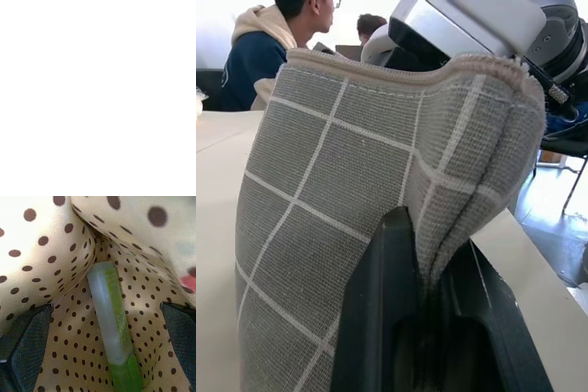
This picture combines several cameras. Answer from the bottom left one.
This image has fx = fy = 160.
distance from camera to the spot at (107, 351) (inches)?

5.1 inches.

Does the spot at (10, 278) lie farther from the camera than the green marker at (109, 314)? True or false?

False.

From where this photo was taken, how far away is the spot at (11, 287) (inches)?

2.9 inches.

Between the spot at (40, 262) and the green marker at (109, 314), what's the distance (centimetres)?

7.0 centimetres.

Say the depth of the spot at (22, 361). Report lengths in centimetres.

6.2 centimetres.

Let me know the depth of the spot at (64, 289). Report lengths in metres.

0.107 metres.

